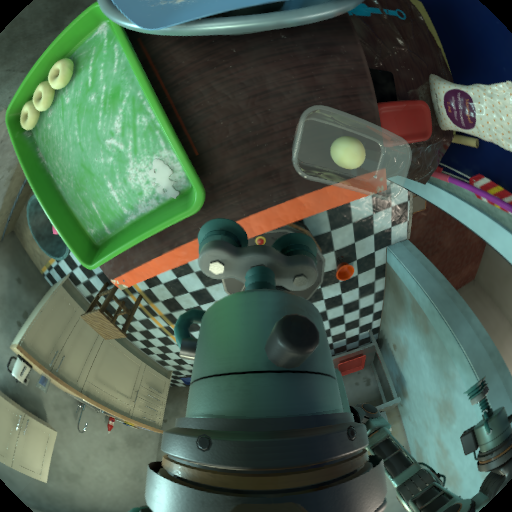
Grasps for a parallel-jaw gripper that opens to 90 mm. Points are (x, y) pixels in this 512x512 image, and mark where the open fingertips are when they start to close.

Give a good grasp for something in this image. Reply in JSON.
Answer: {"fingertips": [[338, 172], [347, 129]]}

